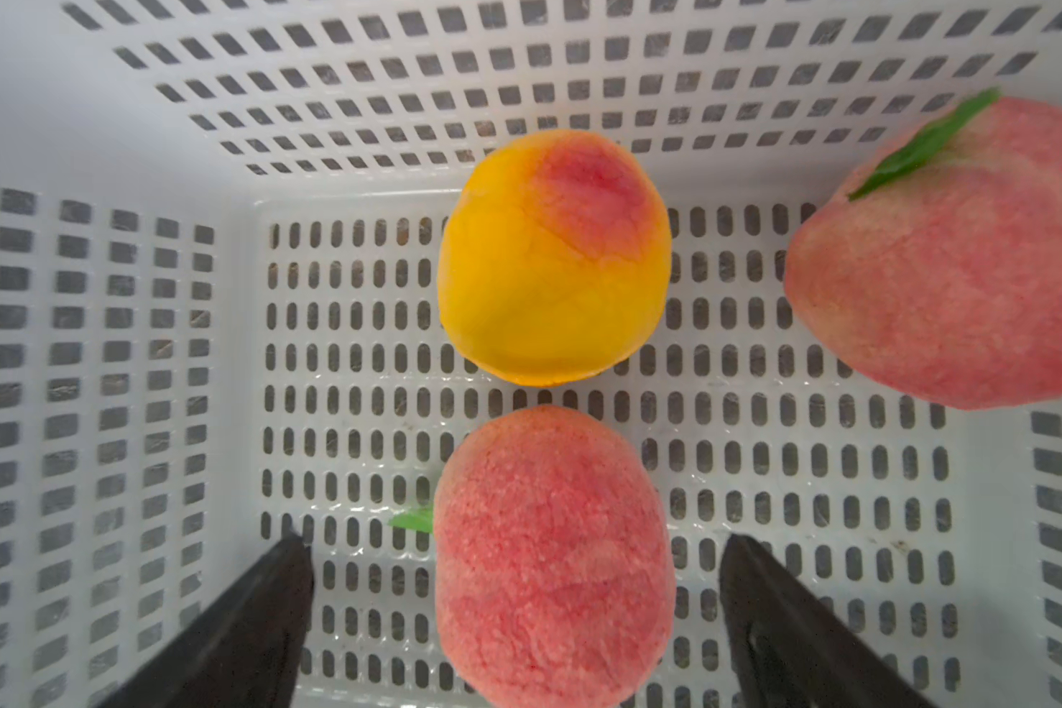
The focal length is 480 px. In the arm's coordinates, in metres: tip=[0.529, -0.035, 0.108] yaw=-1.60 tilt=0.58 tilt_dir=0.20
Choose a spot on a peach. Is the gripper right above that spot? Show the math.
Peach: at (552, 564)
Spot straight below the gripper: (527, 526)
Gap right in the image ≈ 0.006 m
Gap up in the image ≈ -0.008 m
Image right, in the arm's axes = (cos(yaw), sin(yaw)) = (cos(-1.60), sin(-1.60)) = (-0.029, -1.000)
Image up, in the arm's axes = (-sin(yaw), cos(yaw)) = (1.000, -0.029)
Move = gap right · image right + gap up · image up = 0.006 · (-0.029, -1.000) + (-0.008) · (1.000, -0.029) = (-0.008, -0.006) m
Goal = tip + move = (0.529, -0.035) + (-0.008, -0.006) = (0.521, -0.041) m
Length of the move = √((-0.008)² + (-0.006)²) = 0.010 m
Lined up (within 0.02 m)? 0.010 < 0.02, so yes
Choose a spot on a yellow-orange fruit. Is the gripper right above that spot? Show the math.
Yellow-orange fruit: at (552, 258)
Spot straight below the gripper: (527, 526)
Gap right in the image ≈ 0.006 m
Gap up in the image ≈ 0.060 m
Image right, in the arm's axes = (cos(yaw), sin(yaw)) = (cos(-1.60), sin(-1.60)) = (-0.029, -1.000)
Image up, in the arm's axes = (-sin(yaw), cos(yaw)) = (1.000, -0.029)
Move = gap right · image right + gap up · image up = 0.006 · (-0.029, -1.000) + 0.060 · (1.000, -0.029) = (0.060, -0.008) m
Goal = tip + move = (0.529, -0.035) + (0.060, -0.008) = (0.589, -0.043) m
Length of the move = √(0.060² + (-0.008)²) = 0.061 m
Lined up (within 0.02 m)? 0.061 ≥ 0.02, so no
